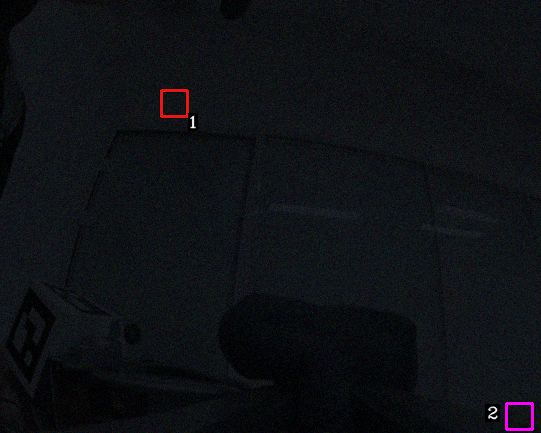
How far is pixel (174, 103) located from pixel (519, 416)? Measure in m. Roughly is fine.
2.9 metres
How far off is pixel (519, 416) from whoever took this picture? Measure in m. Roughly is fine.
0.7 metres
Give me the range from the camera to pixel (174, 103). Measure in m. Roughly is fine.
1.6 metres
